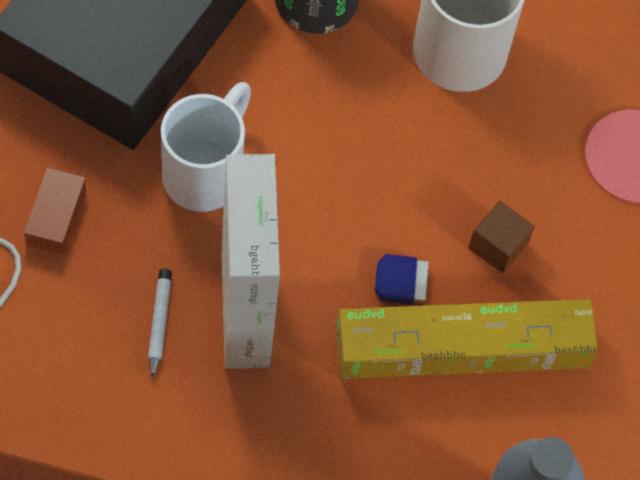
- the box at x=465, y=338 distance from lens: 1.6 meters.
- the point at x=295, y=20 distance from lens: 1.7 meters.
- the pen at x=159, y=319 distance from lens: 1.6 meters.
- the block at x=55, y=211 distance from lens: 1.6 meters.
